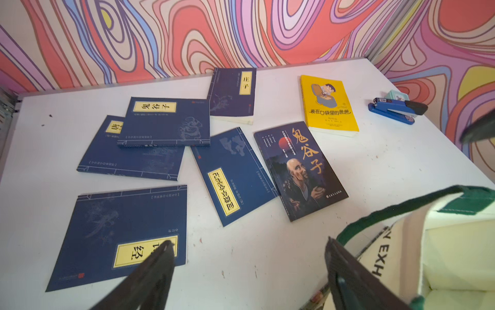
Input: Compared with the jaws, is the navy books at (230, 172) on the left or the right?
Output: left
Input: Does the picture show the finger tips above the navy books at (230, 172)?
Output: no
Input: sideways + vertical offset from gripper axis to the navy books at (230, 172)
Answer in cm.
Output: 3.9 to the left, 12.0 down
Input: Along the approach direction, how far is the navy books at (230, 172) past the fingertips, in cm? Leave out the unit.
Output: 25.7
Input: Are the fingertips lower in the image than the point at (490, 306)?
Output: no
